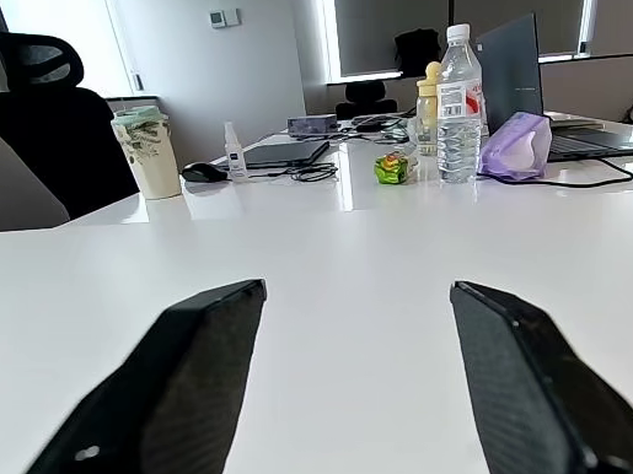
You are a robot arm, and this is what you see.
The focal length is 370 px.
Is the purple bag @ (515, 155) too wide to grasp if the fingers open to 6 centimeters? True or false?
True.

If we moved the purple bag @ (515, 155) instead of the camera, which way sideways would it need to go to be horizontally centred in the photo?
Left.

